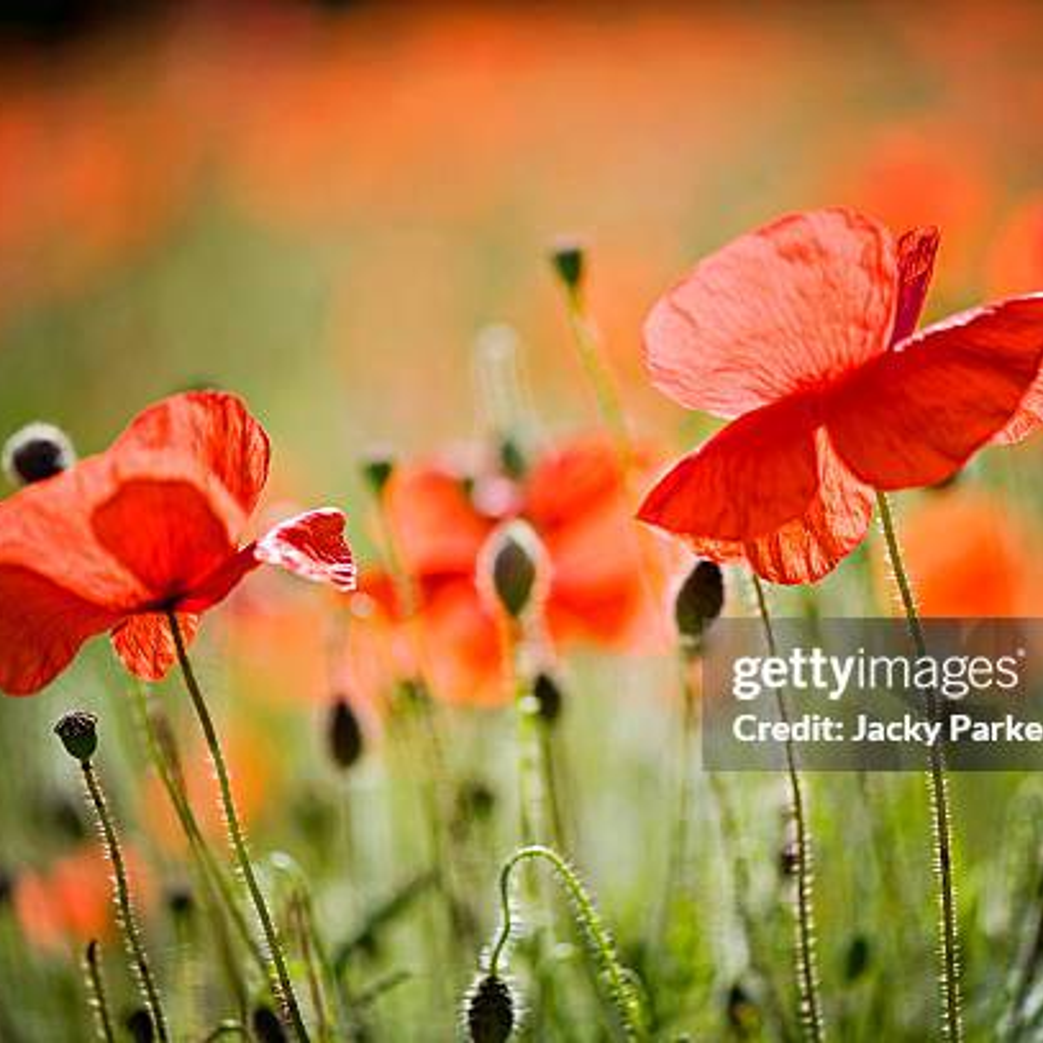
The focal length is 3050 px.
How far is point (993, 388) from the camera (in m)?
0.455
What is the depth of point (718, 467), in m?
0.460
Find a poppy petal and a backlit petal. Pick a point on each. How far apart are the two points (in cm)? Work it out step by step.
Poppy petal: at (957, 390), depth: about 45.6 cm
Backlit petal: at (775, 313), depth: about 45.7 cm
Difference in the image plane: about 2.9 cm
Depth difference = 45.7 - 45.6 = 0.1 cm
Distance = sqrt(difference in the image plane^2 + depth difference^2) = sqrt(2.9^2 + 0.1^2) = 2.9 cm
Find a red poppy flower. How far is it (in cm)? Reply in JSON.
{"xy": [834, 385], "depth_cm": 46.8}
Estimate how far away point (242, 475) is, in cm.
46.2
